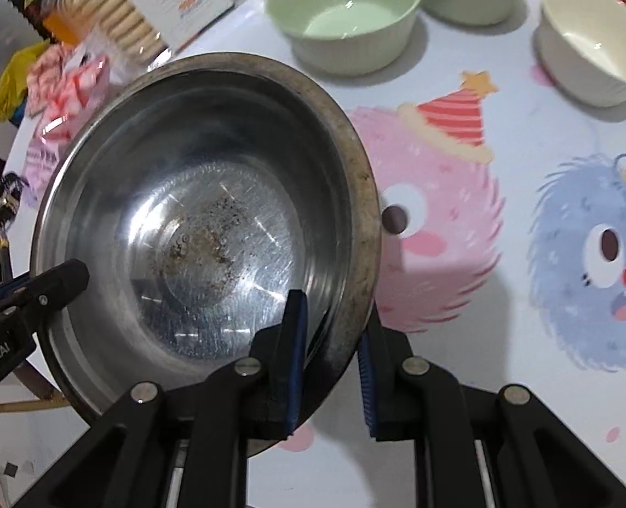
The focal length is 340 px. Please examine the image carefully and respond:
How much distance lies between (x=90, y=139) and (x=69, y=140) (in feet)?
0.508

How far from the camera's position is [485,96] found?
0.207 meters

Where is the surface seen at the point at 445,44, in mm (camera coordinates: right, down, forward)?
(108, -170, 221)

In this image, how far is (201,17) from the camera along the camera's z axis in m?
0.273

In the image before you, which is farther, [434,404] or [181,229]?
[181,229]

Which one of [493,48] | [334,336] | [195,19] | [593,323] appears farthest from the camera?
[195,19]

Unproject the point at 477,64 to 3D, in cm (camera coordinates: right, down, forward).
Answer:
(13.0, -14.7, 21.2)

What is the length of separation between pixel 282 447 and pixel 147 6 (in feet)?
1.309

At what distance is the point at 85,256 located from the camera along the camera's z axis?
6.54 inches

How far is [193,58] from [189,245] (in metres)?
0.100

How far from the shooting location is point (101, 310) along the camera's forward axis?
165 millimetres

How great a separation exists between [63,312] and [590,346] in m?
0.325

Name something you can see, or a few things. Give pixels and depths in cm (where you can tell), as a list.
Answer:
- round desk (535,131): 19.4 cm
- white bowl (598,44)

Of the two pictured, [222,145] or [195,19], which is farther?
[195,19]

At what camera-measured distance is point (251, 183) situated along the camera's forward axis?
6.78 inches

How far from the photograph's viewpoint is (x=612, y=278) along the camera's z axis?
165mm

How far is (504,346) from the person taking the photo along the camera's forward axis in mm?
183

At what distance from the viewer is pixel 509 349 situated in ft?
0.596
